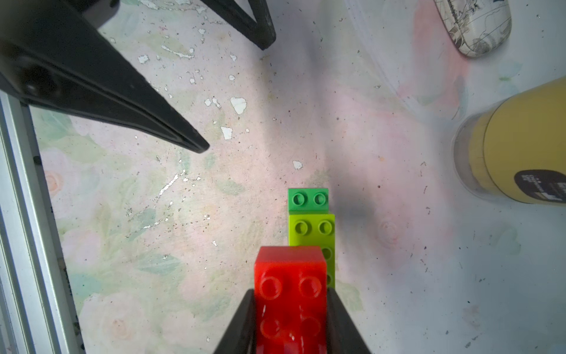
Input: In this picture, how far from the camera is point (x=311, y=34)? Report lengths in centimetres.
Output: 25.6 cm
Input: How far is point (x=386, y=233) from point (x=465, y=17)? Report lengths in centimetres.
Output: 25.6 cm
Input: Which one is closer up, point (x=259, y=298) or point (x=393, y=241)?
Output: Point (x=259, y=298)
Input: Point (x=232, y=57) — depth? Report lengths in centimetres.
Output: 25.2 cm
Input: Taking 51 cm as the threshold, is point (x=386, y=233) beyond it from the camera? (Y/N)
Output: N
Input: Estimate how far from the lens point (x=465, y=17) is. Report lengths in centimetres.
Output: 23.2 cm
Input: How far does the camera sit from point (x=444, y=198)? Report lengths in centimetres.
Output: 26.2 cm
